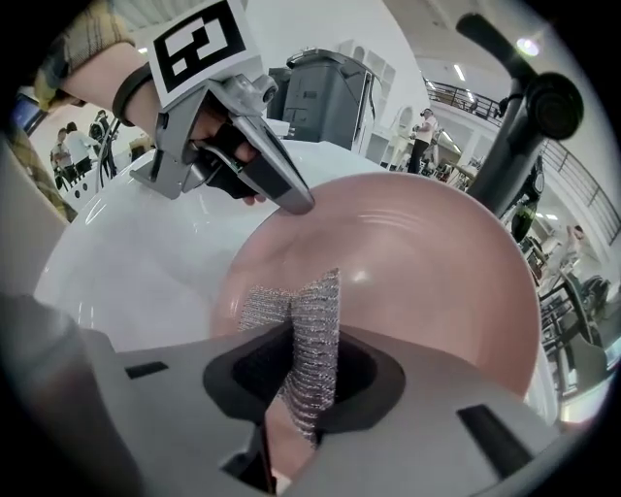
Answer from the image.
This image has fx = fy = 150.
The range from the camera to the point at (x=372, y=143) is 1913 millimeters.
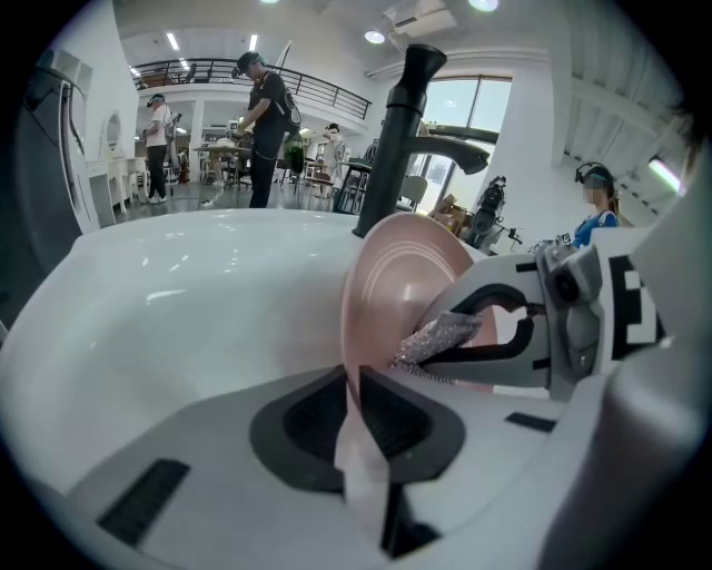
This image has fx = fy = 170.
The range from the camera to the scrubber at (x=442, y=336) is 114 millimeters.
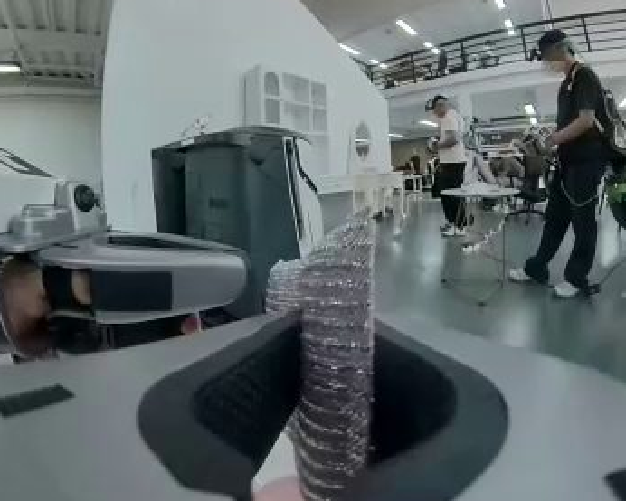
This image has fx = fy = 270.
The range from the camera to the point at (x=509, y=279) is 1685 millimeters.
